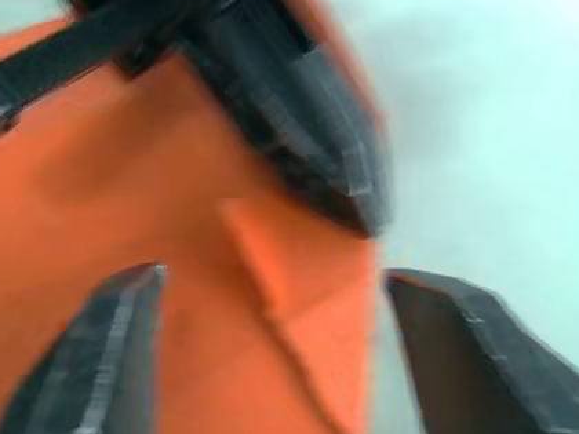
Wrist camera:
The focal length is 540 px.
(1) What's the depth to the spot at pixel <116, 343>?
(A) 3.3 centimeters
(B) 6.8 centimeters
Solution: (B)
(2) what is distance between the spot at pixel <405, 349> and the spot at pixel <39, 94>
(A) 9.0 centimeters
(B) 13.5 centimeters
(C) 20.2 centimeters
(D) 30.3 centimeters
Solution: (A)
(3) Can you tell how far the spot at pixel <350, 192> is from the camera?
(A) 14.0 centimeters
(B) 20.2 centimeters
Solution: (A)
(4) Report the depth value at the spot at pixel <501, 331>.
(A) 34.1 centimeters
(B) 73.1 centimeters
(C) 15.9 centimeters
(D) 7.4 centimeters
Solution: (D)
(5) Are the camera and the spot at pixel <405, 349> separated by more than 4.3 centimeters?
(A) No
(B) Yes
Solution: (B)
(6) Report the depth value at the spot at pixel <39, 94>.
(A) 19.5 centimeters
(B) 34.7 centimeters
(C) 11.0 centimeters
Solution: (C)
